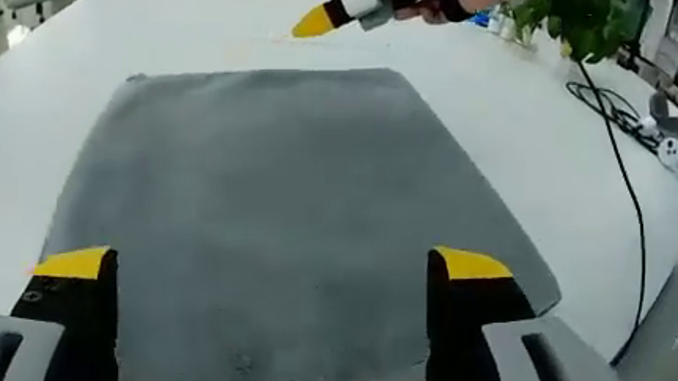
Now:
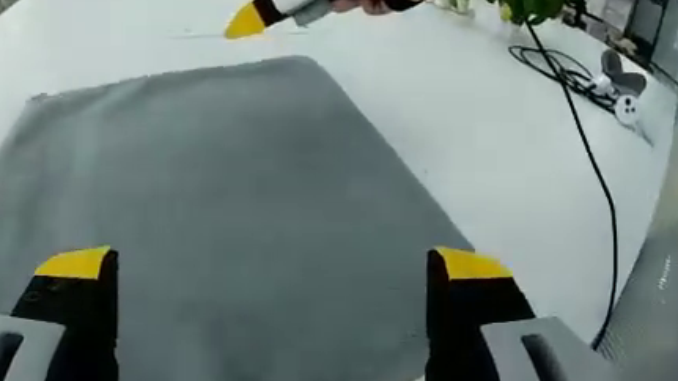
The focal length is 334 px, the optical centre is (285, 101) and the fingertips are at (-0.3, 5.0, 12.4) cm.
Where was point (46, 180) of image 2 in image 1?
[148, 153]
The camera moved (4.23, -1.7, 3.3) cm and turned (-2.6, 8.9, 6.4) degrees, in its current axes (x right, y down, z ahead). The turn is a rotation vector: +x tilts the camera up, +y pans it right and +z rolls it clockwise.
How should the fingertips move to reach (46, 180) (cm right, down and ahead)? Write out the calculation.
Same point in image 1: (148, 153)
Lens distortion: too large to triangulate
Depth by eye: about 21.6 cm
Right of the camera: about -19.6 cm
Down from the camera: about 6.4 cm
Offset = (right, down, depth) - fingertips = (-19.6, 6.4, 21.6) - (-0.3, 5.0, 12.4) = (-19.3, 1.4, 9.2) cm
Is that point where the fingertips would close? no
